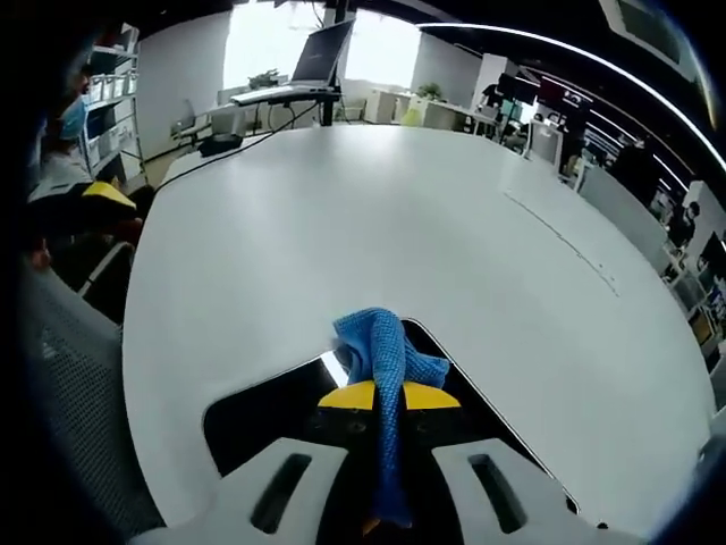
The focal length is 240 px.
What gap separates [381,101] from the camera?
3.47m

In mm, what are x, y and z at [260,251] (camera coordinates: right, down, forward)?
(-104, -22, 195)

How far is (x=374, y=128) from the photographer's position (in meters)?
0.61

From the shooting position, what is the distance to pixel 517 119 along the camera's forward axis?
104.21 inches

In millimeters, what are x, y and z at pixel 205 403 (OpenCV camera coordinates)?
(-102, 76, 101)

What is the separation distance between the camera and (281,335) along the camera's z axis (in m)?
0.15

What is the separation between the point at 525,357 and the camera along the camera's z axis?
15.7 cm

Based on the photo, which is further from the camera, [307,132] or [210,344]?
[307,132]

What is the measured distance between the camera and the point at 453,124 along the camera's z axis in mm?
3281

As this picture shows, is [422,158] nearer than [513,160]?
Yes

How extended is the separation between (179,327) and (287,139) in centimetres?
47.5

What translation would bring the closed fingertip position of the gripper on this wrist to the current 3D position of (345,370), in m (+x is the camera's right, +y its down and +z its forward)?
(-0.030, 0.000, 0.006)

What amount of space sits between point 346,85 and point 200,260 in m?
4.77

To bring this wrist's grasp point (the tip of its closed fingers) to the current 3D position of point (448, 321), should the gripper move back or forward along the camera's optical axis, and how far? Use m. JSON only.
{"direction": "forward", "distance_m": 0.045}

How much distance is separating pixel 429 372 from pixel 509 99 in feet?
14.05

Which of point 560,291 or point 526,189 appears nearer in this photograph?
point 560,291

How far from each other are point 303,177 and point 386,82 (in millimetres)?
4863

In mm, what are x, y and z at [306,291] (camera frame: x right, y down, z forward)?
(-52, 11, 174)

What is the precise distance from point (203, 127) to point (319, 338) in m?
3.68

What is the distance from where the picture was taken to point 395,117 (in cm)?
368.7

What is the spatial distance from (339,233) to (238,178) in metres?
0.21

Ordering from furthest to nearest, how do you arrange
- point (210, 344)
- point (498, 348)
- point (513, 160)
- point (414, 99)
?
point (414, 99) > point (513, 160) > point (498, 348) > point (210, 344)

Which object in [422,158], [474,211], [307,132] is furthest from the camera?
[307,132]

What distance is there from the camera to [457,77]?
12.276ft

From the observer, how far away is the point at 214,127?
5.079 feet

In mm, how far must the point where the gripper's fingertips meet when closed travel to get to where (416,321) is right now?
47

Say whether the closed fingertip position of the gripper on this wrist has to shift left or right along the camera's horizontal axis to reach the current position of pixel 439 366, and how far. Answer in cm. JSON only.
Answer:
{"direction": "right", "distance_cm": 2.2}
